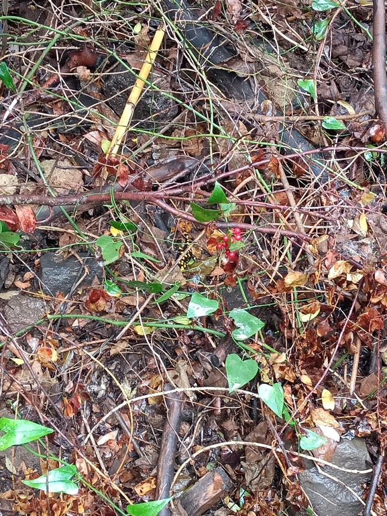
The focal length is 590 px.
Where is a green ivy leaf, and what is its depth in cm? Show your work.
Position in the image: (56, 480)
Edges: (23, 483), (76, 474)
Apparent size = sqrt((76 - 23)^2 + (483 - 474)^2) = 54 px
Physical size: about 4.9 cm
Depth = focal length * physical size / apparent size = 590 * 4.9 / 54 = 53.5 cm
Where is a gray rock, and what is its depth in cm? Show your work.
Position in the image: (147, 102)
Edges: (105, 81), (175, 116)
Apparent size = sqrt((175 - 105)^2 + (116 - 81)^2) = 78 px
Physical size: about 9.3 cm
Depth = focal length * physical size / apparent size = 590 * 9.3 / 78 = 70.3 cm
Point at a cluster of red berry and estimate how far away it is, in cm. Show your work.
Position in the image: (229, 241)
Edges: (228, 258), (235, 227)
Apparent size = sqrt((235 - 228)^2 + (258 - 227)^2) = 32 px
Physical size: about 3.2 cm
Depth = focal length * physical size / apparent size = 590 * 3.2 / 32 = 59.0 cm
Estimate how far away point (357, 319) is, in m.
0.613
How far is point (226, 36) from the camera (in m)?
0.714
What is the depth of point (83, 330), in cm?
65.7
